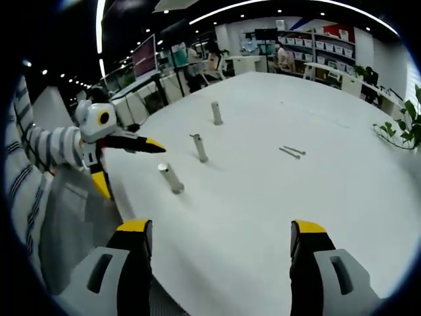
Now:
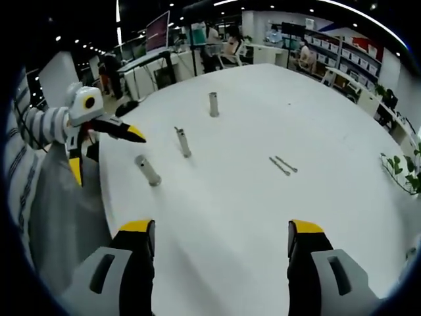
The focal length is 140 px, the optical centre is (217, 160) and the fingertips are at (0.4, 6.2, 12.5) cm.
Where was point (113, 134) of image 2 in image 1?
[130, 149]
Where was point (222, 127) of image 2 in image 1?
[227, 132]
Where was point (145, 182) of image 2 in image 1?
[167, 191]
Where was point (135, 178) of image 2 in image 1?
[156, 188]
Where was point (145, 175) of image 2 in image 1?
[168, 183]
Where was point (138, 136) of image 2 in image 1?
[157, 147]
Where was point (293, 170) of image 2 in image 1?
[302, 154]
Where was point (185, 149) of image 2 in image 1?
[201, 155]
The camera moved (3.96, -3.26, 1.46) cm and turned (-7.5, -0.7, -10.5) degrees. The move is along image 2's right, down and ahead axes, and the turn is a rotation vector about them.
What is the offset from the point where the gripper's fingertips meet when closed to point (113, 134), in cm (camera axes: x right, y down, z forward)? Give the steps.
In image 1: (130, 149)
Lens distortion: too large to triangulate
Depth ~ 22.7 cm
Right of the camera ~ -21.5 cm
Down from the camera ~ -5.4 cm
From the fingertips = (right, down, depth) - fingertips = (-21.5, -5.4, 22.7) - (0.4, 6.2, 12.5) = (-21.9, -11.6, 10.2) cm
Is that point where the fingertips would close? no
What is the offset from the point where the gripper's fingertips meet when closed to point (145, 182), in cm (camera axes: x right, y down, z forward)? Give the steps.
In image 1: (167, 191)
Lens distortion: too large to triangulate
Depth ~ 24.0 cm
Right of the camera ~ -13.8 cm
Down from the camera ~ 4.2 cm
From the fingertips = (right, down, depth) - fingertips = (-13.8, 4.2, 24.0) - (0.4, 6.2, 12.5) = (-14.2, -2.0, 11.5) cm
Is that point where the fingertips would close? no
